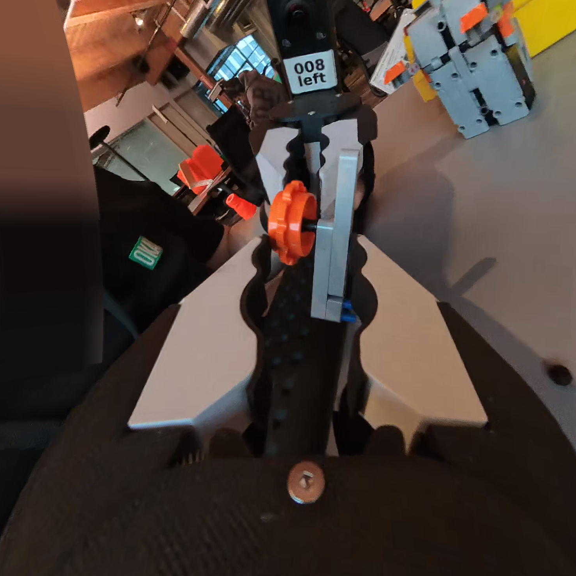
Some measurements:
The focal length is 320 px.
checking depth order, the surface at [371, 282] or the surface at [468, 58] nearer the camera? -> surface at [371, 282]
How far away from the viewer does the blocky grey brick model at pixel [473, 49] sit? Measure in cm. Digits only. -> 22.1
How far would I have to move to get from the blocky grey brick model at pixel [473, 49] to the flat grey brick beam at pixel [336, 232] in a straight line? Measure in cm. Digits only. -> 21.7
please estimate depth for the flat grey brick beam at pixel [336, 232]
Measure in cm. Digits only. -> 14.2
